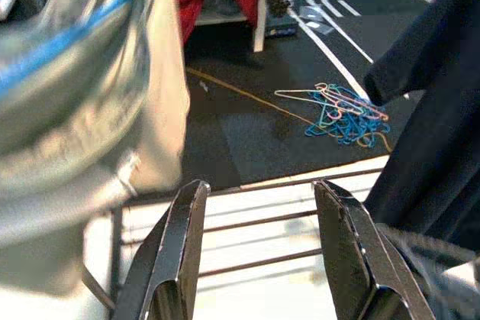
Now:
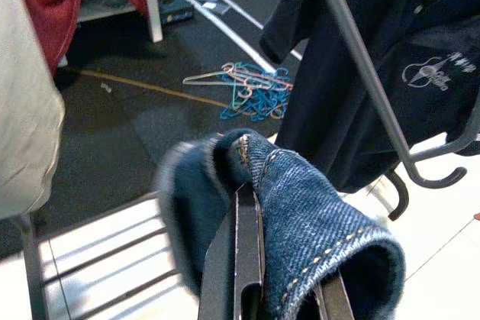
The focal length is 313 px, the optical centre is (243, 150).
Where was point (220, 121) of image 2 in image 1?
[304, 136]
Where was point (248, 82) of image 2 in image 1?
[339, 105]
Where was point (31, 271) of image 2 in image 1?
[115, 232]
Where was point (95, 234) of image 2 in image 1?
hidden
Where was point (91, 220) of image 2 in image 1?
[169, 202]
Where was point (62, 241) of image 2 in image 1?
[141, 214]
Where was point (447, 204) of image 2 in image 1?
out of view
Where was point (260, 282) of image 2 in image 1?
on the gripper
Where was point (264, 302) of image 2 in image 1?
on the gripper
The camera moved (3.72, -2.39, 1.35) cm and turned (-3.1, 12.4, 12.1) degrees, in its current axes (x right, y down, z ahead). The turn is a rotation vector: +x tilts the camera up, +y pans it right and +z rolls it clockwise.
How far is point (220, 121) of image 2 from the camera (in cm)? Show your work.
In image 1: (304, 136)
Lens distortion: small
With the camera's turn undone = (304, 136) rotated by (3.1, -12.4, -12.1) degrees = (230, 114)
Parallax in x = 230 − 220 = 10 px
Pixels from centre = 230 − 243 = -13 px
Depth = (focal length × move right − pixels from centre × move ahead) / parallax = (313 × 3.72 − (-13) × 1.35) / 10 = (1164.36 − (-17.55)) / 10 = 1181.91 / 10 = 118.2 cm
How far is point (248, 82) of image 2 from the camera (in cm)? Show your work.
In image 1: (339, 105)
Lens distortion: small
With the camera's turn undone = (339, 105) rotated by (3.1, -12.4, -12.1) degrees = (257, 78)
Parallax in x = 257 − 248 = 9 px, too small to triangulate
Depth ≈ 134.4 cm
